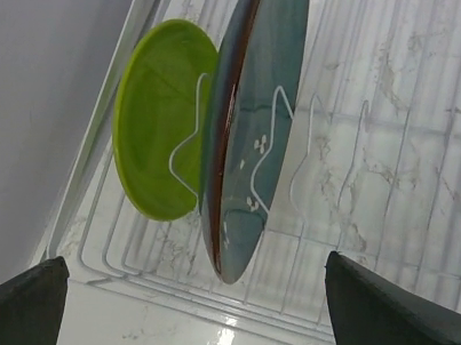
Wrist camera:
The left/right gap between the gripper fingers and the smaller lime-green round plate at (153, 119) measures 3.2 centimetres to the left.
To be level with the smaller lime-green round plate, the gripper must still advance 17.9 centimetres.
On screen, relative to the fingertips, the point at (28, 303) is lower.
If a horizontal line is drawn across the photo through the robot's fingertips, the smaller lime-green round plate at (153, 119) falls above it.
